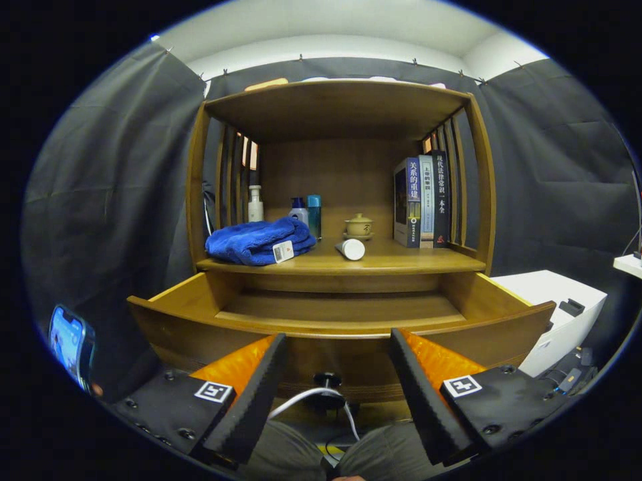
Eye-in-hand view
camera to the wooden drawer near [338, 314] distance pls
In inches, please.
Approximately 16.2 inches
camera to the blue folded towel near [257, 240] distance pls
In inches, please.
Approximately 13.9 inches
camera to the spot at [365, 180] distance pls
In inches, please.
Approximately 27.0 inches
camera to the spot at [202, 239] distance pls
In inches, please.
Approximately 16.0 inches
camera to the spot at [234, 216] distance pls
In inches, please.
Approximately 21.7 inches
